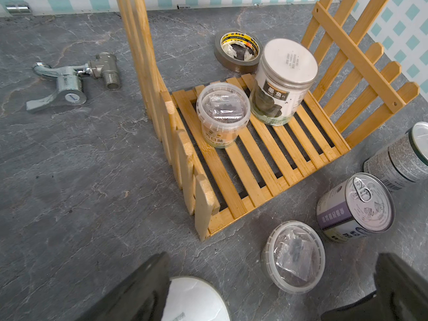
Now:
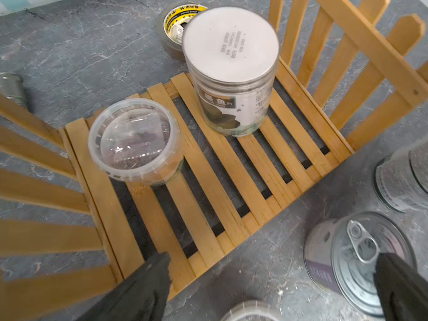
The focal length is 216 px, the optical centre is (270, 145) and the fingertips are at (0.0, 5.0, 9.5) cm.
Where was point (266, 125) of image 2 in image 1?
[292, 121]
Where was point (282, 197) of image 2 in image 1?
[304, 169]
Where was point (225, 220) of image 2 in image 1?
[266, 179]
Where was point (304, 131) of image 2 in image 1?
[318, 130]
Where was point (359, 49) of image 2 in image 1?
[363, 77]
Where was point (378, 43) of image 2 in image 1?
[375, 74]
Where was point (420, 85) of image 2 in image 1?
[398, 100]
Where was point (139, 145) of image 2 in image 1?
[227, 112]
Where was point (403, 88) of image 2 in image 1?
[388, 101]
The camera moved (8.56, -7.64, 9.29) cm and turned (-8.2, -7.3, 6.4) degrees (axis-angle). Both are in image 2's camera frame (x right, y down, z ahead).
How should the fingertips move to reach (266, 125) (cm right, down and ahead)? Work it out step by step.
Same point in image 1: (292, 121)
Lens distortion: small
Corrected for the turn = (292, 121) rotated by (8.2, 7.3, -6.4) degrees = (317, 84)
Disparity in x = 317 - 266 = 51 px
Pixels from centre = 317 - 270 = 47 px
Depth = (focal length * move right - pixels from centre * move ahead) / disparity = (216 * 8.56 - 47 * 9.29) / 51 = (1848.96 - 436.63) / 51 = 1412.33 / 51 = 27.7 cm
Right of the camera: about -0.5 cm
Down from the camera: about -2.4 cm
Offset = (right, down, depth) - fingertips = (-0.5, -2.4, 27.7) - (0.0, 5.0, 9.5) = (-0.5, -7.4, 18.2) cm
Would closing now pinch that exact spot? no
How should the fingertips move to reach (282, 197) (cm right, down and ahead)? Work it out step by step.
Same point in image 1: (304, 169)
Lens distortion: small
Corrected for the turn = (304, 169) rotated by (8.2, 7.3, -6.4) degrees = (334, 133)
Disparity in y = 133 - 197 = -64 px
Pixels from centre = 133 - 145 = -12 px
Depth = (focal length * move down - pixels from centre * move ahead) / disparity = (216 * (-7.64) - (-12) * 9.29) / (-64) = (-1650.24 - (-111.48)) / (-64) = -1538.76 / (-64) = 24.0 cm
Right of the camera: about 1.4 cm
Down from the camera: about 5.4 cm
Offset = (right, down, depth) - fingertips = (1.4, 5.4, 24.0) - (0.0, 5.0, 9.5) = (1.4, 0.4, 14.5) cm
Would closing now pinch that exact spot? no
